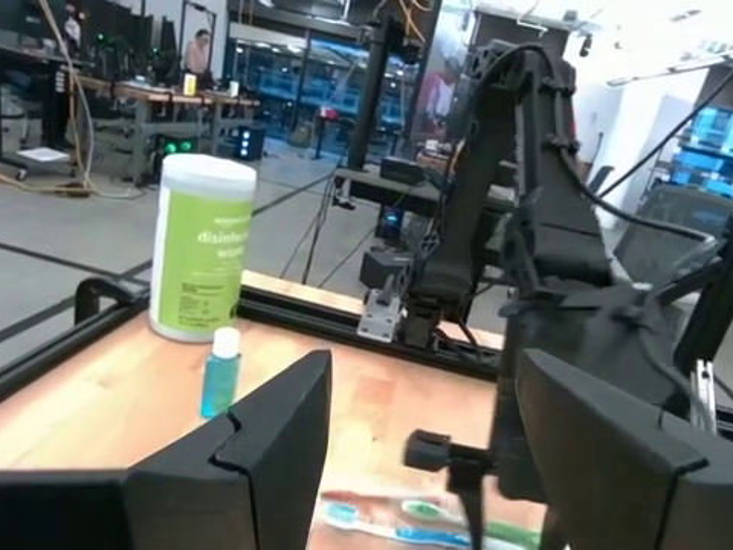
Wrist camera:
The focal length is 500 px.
How far forward of the tool tip is the small bottle near [222, 372], along the tool axis?
=> 311 millimeters ahead.
I need to line up with the small bottle near [222, 372]. How far sideways?
=> For the small bottle near [222, 372]: 157 millimeters to the left.
What is the vertical displacement of the small bottle near [222, 372] from the gripper axis in the gripper frame?
=> Looks like 185 millimeters down.
